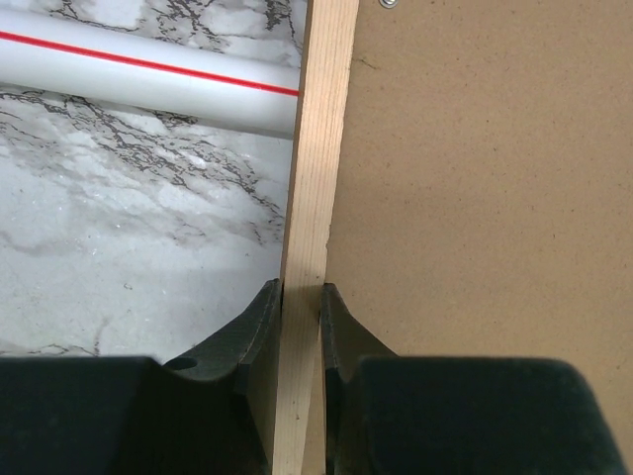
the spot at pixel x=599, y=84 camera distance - 0.162 metres.
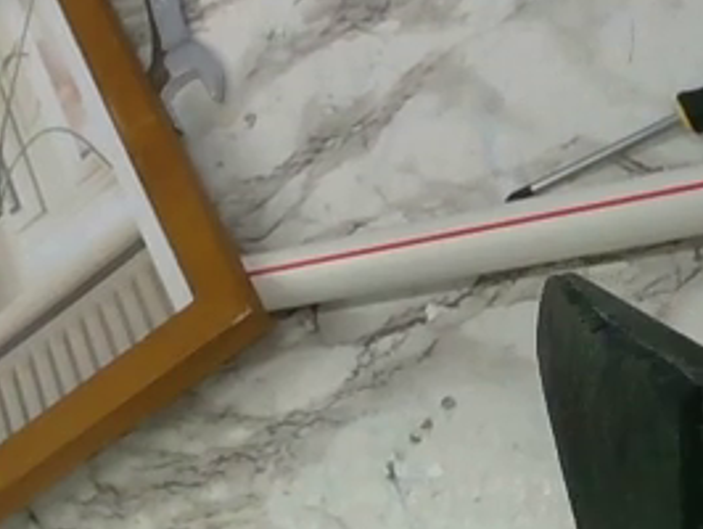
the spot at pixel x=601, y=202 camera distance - 0.386 metres.
